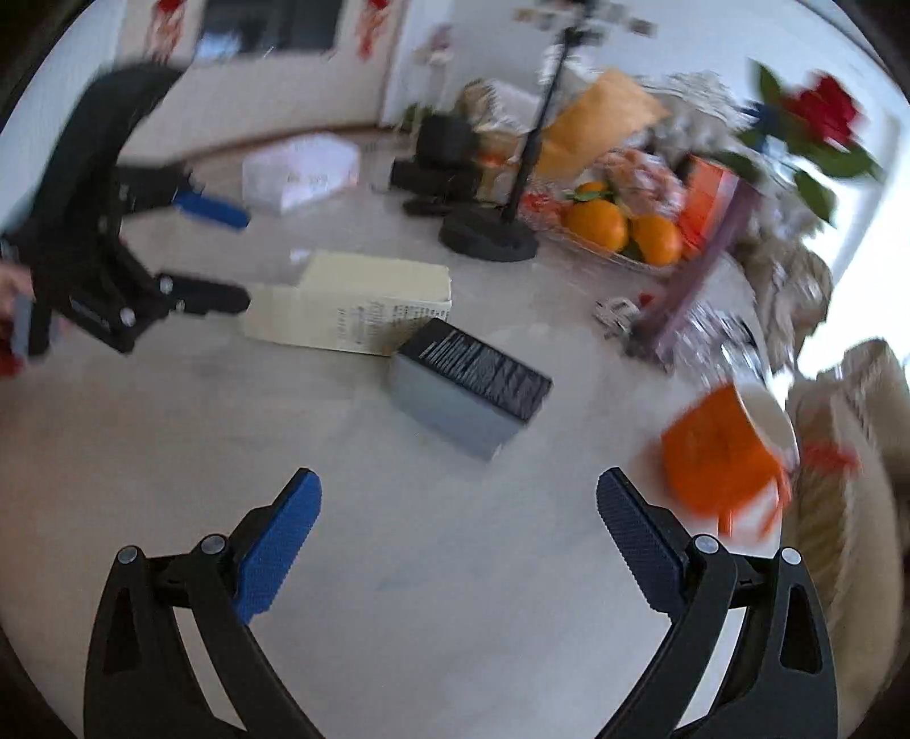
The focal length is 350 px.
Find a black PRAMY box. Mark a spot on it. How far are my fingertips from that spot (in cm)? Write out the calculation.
Where the fingertips would meet: at (463, 469), depth: about 12.9 cm
Black PRAMY box: at (459, 386), depth: about 17.2 cm
Forward = object depth - fingertip depth = 17.2 - 12.9 = 4.3 cm
Right of the fingertips: about -0.1 cm
Down from the fingertips: about -3.0 cm
Straight-line distance = sqrt(forward^2 + right^2 + down^2) = sqrt(4.3^2 + (-0.1)^2 + (-3.0)^2) = 5.2 cm
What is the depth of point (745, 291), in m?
0.670
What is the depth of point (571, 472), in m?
0.200
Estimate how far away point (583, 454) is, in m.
0.211
